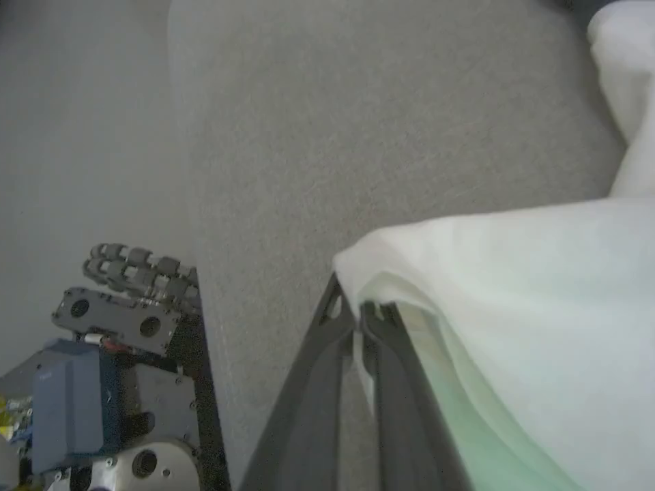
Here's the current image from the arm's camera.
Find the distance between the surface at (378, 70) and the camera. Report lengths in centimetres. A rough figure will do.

Roughly 20 centimetres

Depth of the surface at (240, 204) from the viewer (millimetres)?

Roughly 183 millimetres

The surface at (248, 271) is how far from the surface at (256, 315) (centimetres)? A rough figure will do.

Roughly 2 centimetres

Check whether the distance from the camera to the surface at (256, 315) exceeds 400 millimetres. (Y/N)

N

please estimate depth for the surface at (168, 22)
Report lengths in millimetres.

Roughly 280 millimetres

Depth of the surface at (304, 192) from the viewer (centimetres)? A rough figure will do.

Roughly 17 centimetres

